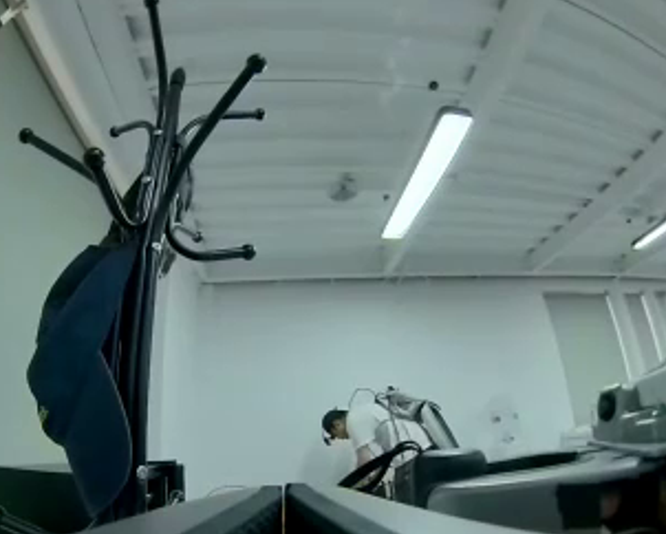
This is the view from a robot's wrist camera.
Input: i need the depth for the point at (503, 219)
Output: 3.15 m
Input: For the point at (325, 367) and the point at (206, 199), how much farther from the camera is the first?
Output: 0.51 m
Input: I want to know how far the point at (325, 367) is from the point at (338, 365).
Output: 0.13 m
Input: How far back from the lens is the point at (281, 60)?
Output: 1.68 m
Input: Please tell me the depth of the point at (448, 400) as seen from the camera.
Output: 3.03 m
